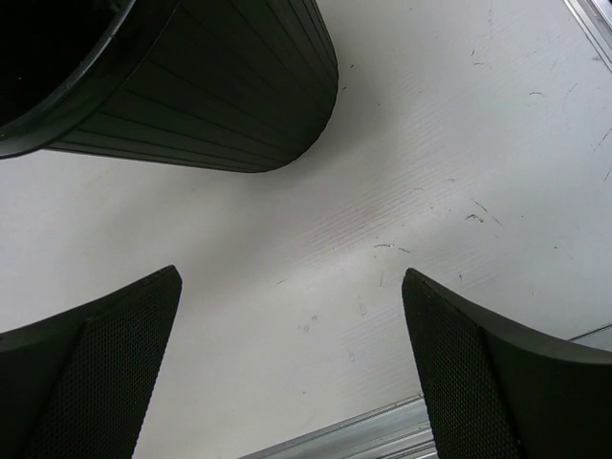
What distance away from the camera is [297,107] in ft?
0.973

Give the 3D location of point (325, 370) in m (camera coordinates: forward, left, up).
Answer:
(0.386, -0.020, -0.140)

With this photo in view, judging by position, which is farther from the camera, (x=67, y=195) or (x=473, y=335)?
(x=67, y=195)

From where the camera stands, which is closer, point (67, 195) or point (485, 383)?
point (485, 383)

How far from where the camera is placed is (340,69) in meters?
0.376

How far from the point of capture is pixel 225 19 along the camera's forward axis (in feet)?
0.539

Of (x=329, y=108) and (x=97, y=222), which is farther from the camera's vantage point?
(x=97, y=222)

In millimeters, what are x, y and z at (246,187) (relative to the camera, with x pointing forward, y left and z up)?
(411, 66, 52)

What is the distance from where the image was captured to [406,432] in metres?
0.360

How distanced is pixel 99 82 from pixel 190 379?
0.383 m

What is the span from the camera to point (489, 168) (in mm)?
333

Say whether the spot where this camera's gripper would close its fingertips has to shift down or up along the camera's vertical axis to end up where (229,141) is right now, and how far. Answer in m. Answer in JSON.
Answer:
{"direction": "up", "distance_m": 0.080}

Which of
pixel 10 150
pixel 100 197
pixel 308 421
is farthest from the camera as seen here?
pixel 100 197

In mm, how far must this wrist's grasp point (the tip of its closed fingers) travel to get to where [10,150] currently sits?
125

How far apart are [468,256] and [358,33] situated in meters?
0.241

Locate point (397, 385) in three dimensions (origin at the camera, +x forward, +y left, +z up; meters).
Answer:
(0.363, -0.088, -0.146)

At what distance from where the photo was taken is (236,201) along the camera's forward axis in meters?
0.414

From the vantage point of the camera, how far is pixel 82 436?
87mm

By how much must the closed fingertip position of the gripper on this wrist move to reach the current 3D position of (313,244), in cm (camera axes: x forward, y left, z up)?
(23.8, -1.3, 0.7)

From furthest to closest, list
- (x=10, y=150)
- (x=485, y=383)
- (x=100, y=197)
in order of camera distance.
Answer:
(x=100, y=197)
(x=10, y=150)
(x=485, y=383)

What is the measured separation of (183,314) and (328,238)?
198mm

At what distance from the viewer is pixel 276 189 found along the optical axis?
39.9 cm

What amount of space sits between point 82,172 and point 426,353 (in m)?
0.506

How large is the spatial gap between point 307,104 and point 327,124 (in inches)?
2.96

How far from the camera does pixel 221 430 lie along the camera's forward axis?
1.401 feet

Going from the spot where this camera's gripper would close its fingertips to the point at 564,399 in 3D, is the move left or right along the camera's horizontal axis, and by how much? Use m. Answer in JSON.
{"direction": "right", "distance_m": 0.045}

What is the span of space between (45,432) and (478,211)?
340 millimetres
